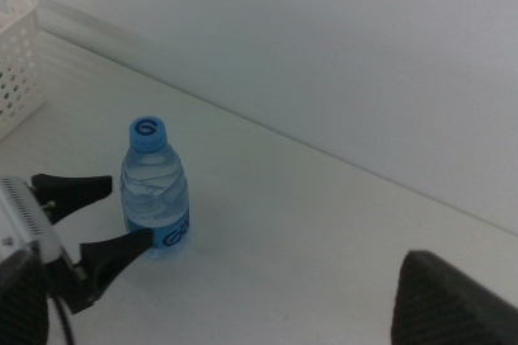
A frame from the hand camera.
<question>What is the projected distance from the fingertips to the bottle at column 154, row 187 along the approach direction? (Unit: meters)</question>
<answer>Roughly 0.368 m ahead of the tips.</answer>
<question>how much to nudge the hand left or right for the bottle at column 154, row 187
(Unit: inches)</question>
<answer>I'd say 1.5 in to the left.</answer>
